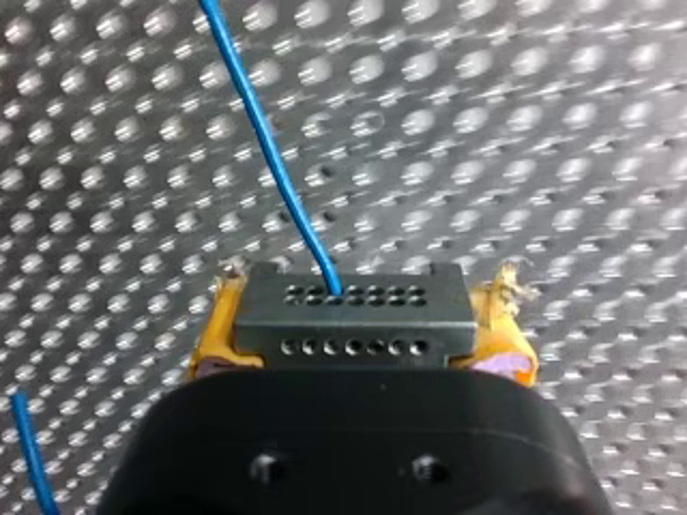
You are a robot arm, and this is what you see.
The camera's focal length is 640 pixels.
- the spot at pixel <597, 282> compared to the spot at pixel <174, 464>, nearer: the spot at pixel <174, 464>
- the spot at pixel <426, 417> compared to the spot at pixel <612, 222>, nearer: the spot at pixel <426, 417>
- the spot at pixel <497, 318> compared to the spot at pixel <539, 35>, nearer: the spot at pixel <497, 318>
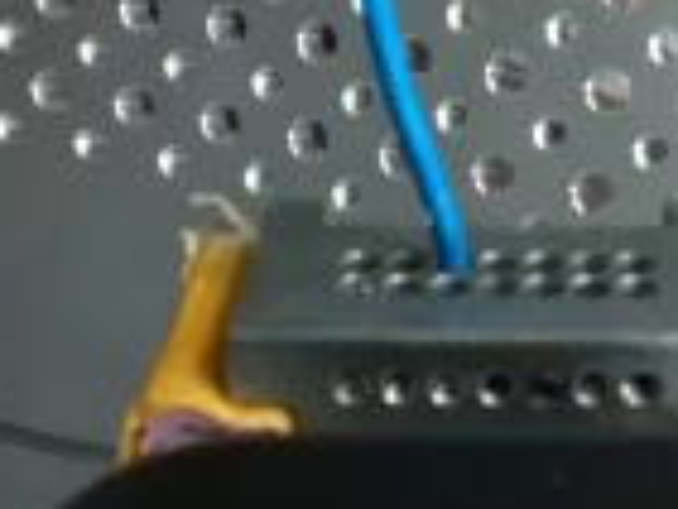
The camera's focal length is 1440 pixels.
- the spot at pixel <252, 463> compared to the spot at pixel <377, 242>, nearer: the spot at pixel <252, 463>
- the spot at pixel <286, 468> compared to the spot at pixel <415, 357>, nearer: the spot at pixel <286, 468>
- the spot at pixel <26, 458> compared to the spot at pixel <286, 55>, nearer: the spot at pixel <286, 55>
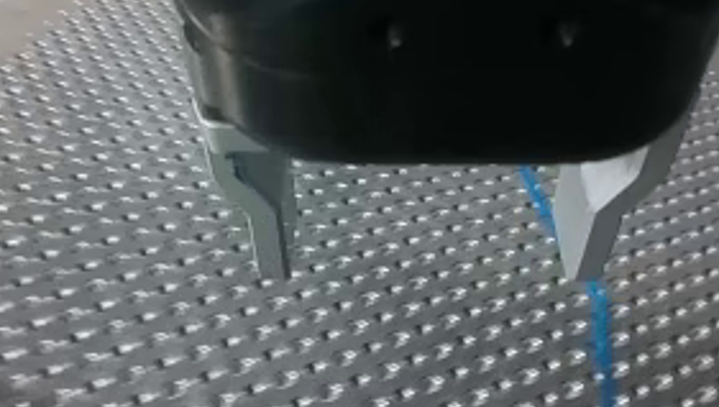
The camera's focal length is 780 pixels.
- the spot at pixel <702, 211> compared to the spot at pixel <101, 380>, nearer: the spot at pixel <101, 380>
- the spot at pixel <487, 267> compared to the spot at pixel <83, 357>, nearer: the spot at pixel <83, 357>
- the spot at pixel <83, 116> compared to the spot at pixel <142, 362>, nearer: the spot at pixel <142, 362>
